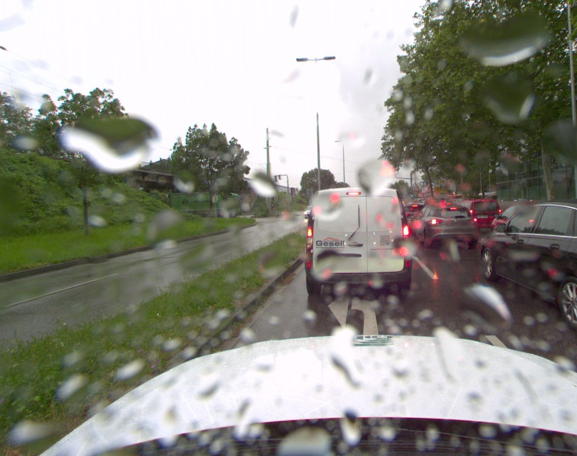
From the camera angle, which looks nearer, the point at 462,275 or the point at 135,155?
the point at 462,275

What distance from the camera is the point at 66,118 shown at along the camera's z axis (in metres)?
18.6

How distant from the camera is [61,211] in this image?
25221 millimetres

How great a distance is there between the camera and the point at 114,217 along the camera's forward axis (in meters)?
26.8

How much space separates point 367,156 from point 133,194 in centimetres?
3394

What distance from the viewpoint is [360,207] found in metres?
5.48

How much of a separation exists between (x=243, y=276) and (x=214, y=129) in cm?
2862

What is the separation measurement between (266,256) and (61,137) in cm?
1640

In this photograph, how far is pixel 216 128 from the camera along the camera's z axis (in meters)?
33.7

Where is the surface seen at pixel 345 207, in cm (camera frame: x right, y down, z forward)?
(94, -32, 557)

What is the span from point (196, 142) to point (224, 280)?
28376 millimetres

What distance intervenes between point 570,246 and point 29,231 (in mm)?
22554

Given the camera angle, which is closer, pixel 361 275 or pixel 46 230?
pixel 361 275

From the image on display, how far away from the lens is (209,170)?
3504 centimetres

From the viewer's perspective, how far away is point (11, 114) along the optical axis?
7446 cm

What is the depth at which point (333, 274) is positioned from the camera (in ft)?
18.4

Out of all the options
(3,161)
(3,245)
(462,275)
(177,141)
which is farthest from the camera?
(177,141)

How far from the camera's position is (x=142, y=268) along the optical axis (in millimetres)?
11528

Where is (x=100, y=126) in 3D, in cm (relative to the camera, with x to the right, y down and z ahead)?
(-936, -523, 2043)

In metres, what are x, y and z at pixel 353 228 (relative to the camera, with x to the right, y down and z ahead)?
(1.06, 0.02, 5.53)

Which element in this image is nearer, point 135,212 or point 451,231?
point 451,231

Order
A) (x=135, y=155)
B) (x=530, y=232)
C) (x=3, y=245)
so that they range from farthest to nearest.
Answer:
(x=135, y=155) → (x=3, y=245) → (x=530, y=232)

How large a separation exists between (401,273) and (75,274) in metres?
12.3
